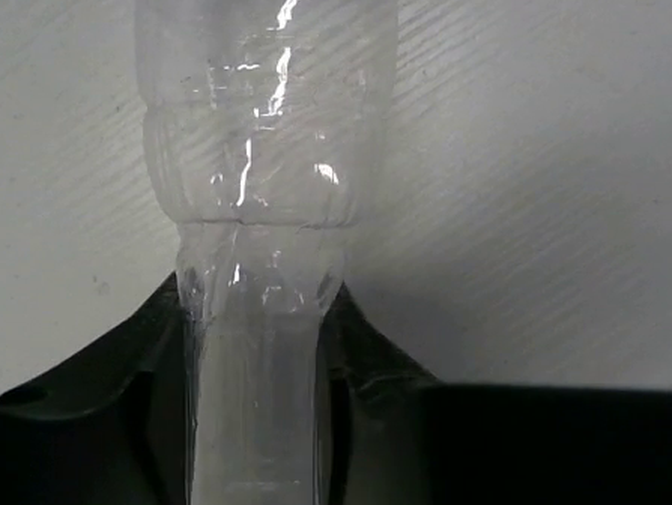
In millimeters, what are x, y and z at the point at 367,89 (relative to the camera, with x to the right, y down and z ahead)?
(9, -47, 168)

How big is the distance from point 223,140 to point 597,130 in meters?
0.104

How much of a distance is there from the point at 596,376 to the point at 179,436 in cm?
12.3

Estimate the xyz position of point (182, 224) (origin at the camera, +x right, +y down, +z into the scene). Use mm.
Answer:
(-45, -8, 171)

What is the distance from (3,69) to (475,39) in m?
0.145

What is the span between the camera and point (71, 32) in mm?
172

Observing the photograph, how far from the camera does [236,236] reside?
0.161 meters

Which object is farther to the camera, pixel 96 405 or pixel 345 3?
pixel 345 3

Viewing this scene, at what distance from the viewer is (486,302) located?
0.175 metres

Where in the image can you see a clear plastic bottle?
[265,80]

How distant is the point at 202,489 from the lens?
0.162 meters

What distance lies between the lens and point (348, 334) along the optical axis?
102 mm

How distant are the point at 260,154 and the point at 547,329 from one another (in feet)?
0.313

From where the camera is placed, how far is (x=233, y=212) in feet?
0.530

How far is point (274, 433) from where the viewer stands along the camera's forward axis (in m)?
0.163

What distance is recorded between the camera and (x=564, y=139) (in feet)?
0.551
